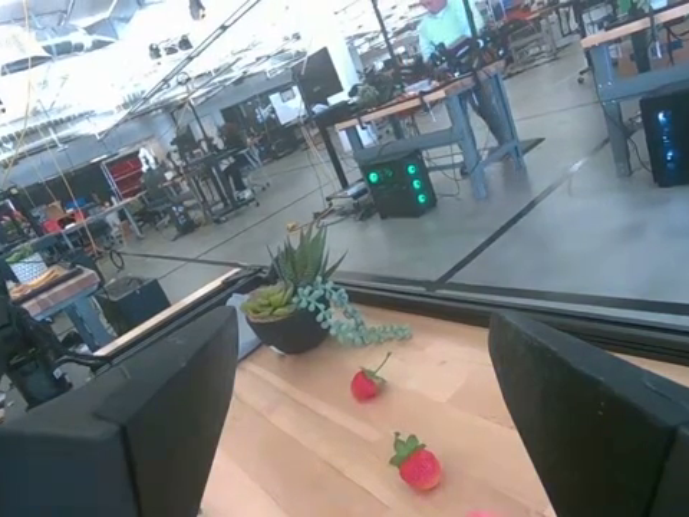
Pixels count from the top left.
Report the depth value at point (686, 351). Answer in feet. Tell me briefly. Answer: About 1.1 ft.
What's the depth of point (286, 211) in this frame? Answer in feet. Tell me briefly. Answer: I'd say 12.6 ft.
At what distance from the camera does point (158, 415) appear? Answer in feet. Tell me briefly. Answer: Close to 0.2 ft.
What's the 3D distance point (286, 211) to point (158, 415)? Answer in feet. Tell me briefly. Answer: Around 12.6 ft.
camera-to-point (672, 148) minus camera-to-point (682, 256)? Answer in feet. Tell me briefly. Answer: The gap is 1.6 ft.
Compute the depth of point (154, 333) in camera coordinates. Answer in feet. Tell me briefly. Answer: Its depth is about 2.6 ft.
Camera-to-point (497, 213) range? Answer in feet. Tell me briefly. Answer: Roughly 9.9 ft.
